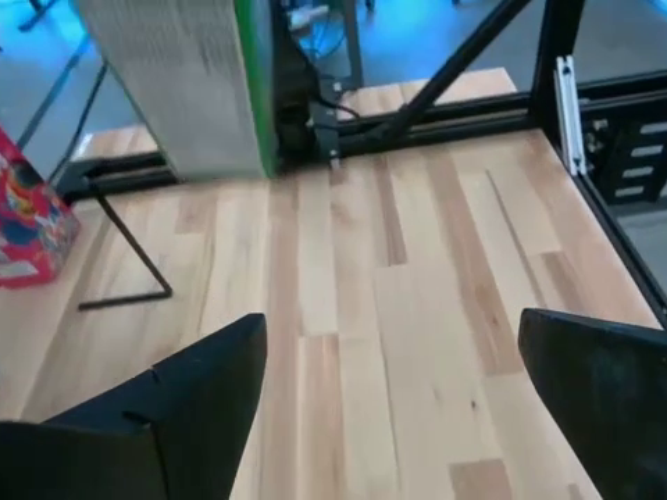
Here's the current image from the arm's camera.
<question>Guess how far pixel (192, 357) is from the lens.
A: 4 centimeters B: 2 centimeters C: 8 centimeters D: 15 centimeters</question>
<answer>C</answer>
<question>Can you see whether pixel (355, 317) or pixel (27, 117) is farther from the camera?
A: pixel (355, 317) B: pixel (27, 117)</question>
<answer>B</answer>
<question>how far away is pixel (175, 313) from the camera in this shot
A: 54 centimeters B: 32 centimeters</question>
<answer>A</answer>
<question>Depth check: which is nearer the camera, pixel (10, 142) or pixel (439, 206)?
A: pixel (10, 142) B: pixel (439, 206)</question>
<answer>A</answer>
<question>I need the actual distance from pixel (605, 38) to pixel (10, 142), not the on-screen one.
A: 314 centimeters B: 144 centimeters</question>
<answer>A</answer>
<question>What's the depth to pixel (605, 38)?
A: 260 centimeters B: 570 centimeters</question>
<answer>A</answer>
